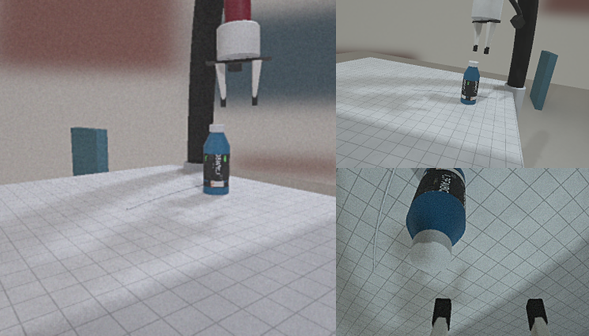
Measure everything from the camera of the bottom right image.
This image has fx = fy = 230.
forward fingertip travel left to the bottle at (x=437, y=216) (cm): 5.7
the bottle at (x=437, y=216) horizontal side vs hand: left
